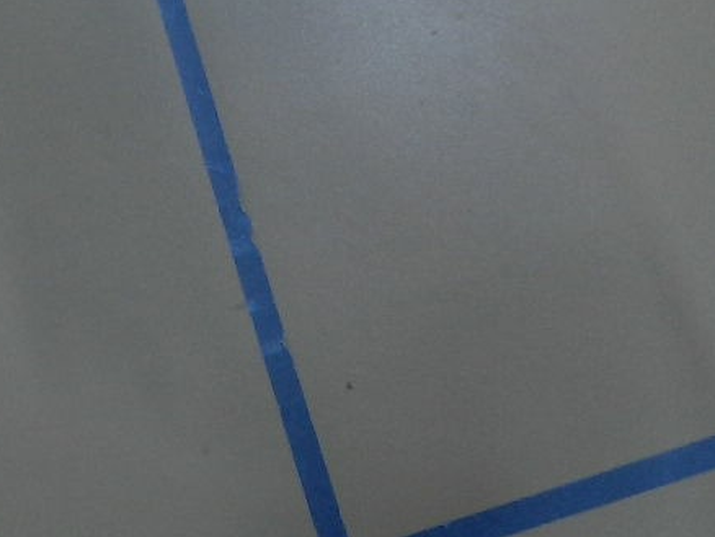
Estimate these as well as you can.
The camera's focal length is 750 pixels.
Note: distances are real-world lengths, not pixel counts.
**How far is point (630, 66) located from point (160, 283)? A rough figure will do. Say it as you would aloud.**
One hundred eighty-four millimetres.

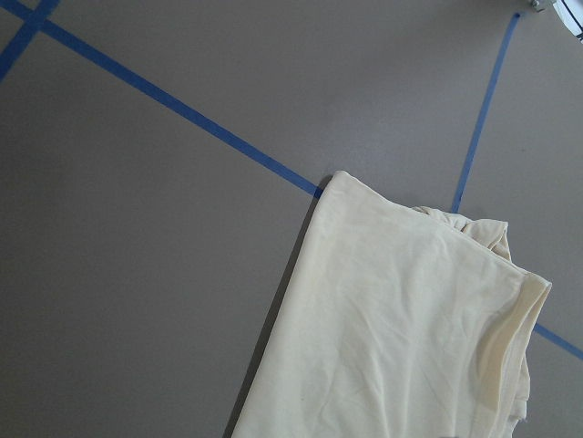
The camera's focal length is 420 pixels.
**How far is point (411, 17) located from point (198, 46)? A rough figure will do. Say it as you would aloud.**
Two hundred forty millimetres.

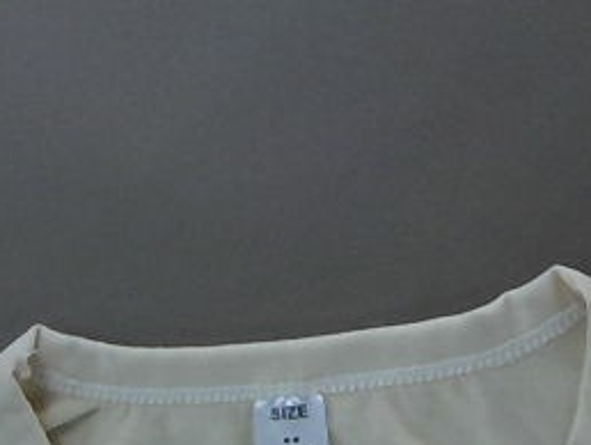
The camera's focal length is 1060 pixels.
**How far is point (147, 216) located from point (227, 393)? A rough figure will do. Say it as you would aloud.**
Fifty-five millimetres.

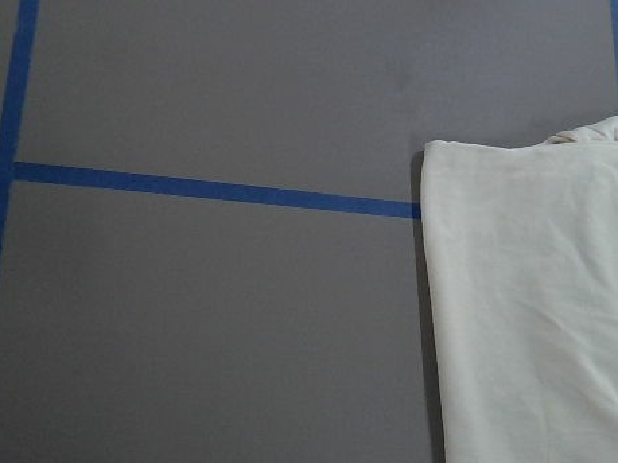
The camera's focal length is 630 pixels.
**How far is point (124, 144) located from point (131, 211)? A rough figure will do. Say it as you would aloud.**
Thirty-eight millimetres.

